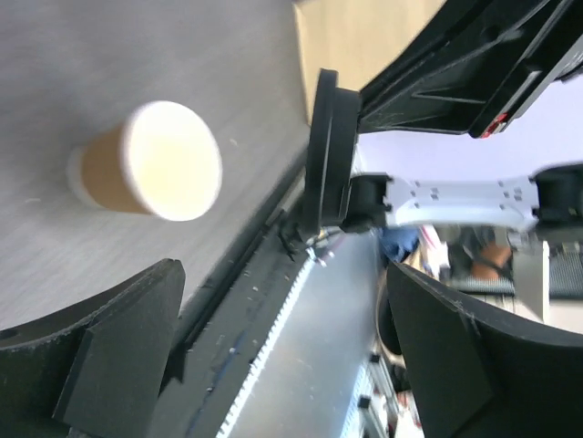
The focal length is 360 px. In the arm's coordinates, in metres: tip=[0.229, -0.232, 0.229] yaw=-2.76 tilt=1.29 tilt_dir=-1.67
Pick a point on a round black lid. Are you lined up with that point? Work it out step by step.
Round black lid: pixel (322, 155)
Spot straight below the gripper: (36, 268)
Offset right in the image ≈ 0.011 m
Offset up in the image ≈ 0.048 m
Image right, in the arm's axes = (cos(yaw), sin(yaw)) = (cos(-2.76), sin(-2.76)) = (-0.928, -0.372)
Image up, in the arm's axes = (-sin(yaw), cos(yaw)) = (0.372, -0.928)
Move = offset right × image right + offset up × image up = 0.011 × (-0.928, -0.372) + 0.048 × (0.372, -0.928) = (0.008, -0.049) m
Target = tip + move = (0.229, -0.232) + (0.008, -0.049) = (0.237, -0.281) m
Distance to move = √(0.008² + (-0.049)²) = 0.050 m
Lined up (within 0.02 m)? 0.050 ≥ 0.02, so no
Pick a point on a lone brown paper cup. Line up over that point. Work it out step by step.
Lone brown paper cup: pixel (146, 164)
Spot straight below the gripper: (36, 268)
Offset right in the image ≈ 0.020 m
Offset up in the image ≈ 0.069 m
Image right, in the arm's axes = (cos(yaw), sin(yaw)) = (cos(-2.76), sin(-2.76)) = (-0.928, -0.372)
Image up, in the arm's axes = (-sin(yaw), cos(yaw)) = (0.372, -0.928)
Move = offset right × image right + offset up × image up = 0.020 × (-0.928, -0.372) + 0.069 × (0.372, -0.928) = (0.007, -0.071) m
Target = tip + move = (0.229, -0.232) + (0.007, -0.071) = (0.236, -0.303) m
Distance to move = √(0.007² + (-0.071)²) = 0.071 m
Lined up before the move (within 0.02 m)? 0.071 ≥ 0.02, so no
